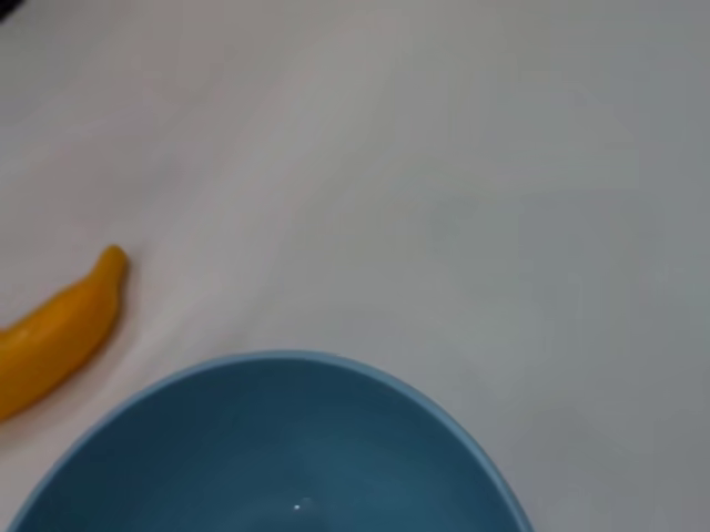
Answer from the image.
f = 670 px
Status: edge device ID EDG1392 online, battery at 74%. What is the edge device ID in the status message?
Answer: The edge device ID is EDG1392.
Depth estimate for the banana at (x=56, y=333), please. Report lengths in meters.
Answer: About 0.308 m
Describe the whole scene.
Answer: A pale, mostly bare surface fills most of the view. A blue bowl is cut off by the bottom edge, and a yellow-orange banana pokes in from the left. A small bit of something dark shows in the top left corner.
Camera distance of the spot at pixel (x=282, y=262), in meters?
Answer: About 0.325 m
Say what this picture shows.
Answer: A blue bowl and a yellow banana, both partly out of frame, sit on a pale surface.
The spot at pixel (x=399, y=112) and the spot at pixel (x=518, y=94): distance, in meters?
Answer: About 0.063 m
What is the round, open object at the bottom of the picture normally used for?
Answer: Holding or serving food
